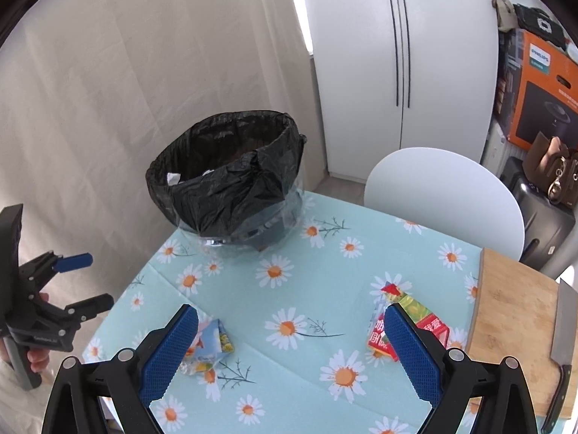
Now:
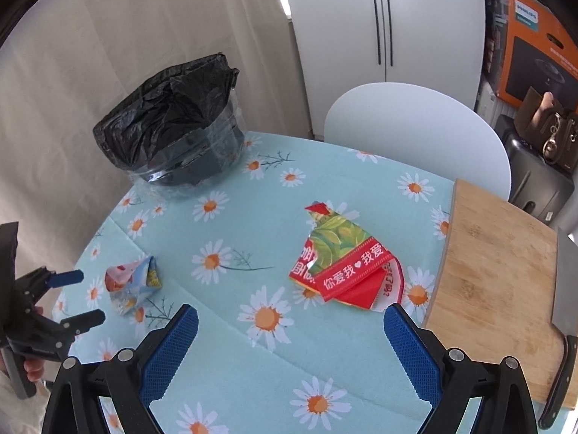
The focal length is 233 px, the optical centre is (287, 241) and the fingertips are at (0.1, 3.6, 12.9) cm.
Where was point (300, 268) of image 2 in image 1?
[376, 337]
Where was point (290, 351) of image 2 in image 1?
[366, 400]
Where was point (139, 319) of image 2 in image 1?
[210, 379]
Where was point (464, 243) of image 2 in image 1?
[489, 306]
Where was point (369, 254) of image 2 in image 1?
[430, 326]
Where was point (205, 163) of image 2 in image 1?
[273, 231]
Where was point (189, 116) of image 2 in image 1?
[270, 190]
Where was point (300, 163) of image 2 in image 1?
[356, 232]
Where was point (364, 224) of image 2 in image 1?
[416, 294]
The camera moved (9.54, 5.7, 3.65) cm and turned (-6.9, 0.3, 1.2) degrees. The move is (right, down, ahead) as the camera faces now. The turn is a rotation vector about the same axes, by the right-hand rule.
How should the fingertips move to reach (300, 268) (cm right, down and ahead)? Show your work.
In image 1: (376, 337)
Lens distortion: too large to triangulate
Estimated depth ≈ 22.8 cm
Right of the camera = (x - centre x) × depth / focal length = (300 - 287) × 22.8 / 233 = 1.3 cm
Down from the camera = (y - centre y) × depth / focal length = (268 - 241) × 22.8 / 233 = 2.6 cm
From the fingertips = (right, down, depth) - fingertips = (1.3, 2.6, 22.8) - (0.1, 3.6, 12.9) = (1.2, -1.0, 9.9) cm
Would closing now pinch that exact spot? no
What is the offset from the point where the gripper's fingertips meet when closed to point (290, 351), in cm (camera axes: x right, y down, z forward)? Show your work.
In image 1: (366, 400)
Lens distortion: too large to triangulate
Estimated depth ≈ 20.9 cm
Right of the camera ≈ 0.3 cm
Down from the camera ≈ 10.7 cm
From the fingertips = (right, down, depth) - fingertips = (0.3, 10.7, 20.9) - (0.1, 3.6, 12.9) = (0.2, 7.1, 8.0) cm
Would closing now pinch that exact spot? no
